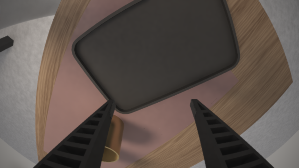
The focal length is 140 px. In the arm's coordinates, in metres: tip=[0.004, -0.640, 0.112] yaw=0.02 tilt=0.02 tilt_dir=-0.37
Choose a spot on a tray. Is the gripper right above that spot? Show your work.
Tray: pixel (157, 50)
Spot straight below the gripper: (150, 59)
Gap right in the image ≈ 0.011 m
Gap up in the image ≈ 0.016 m
Image right, in the arm's axes = (cos(yaw), sin(yaw)) = (cos(0.02), sin(0.02)) = (1.000, 0.020)
Image up, in the arm's axes = (-sin(yaw), cos(yaw)) = (-0.020, 1.000)
Move = gap right * image right + gap up * image up = 0.011 * (1.000, 0.020) + 0.016 * (-0.020, 1.000) = (0.011, 0.016) m
Goal = tip + move = (0.004, -0.640) + (0.011, 0.016) = (0.015, -0.624) m
Length of the move = sqrt(0.011^2 + 0.016^2) = 0.019 m
Lined up (within 0.02 m)? 0.019 < 0.02, so yes
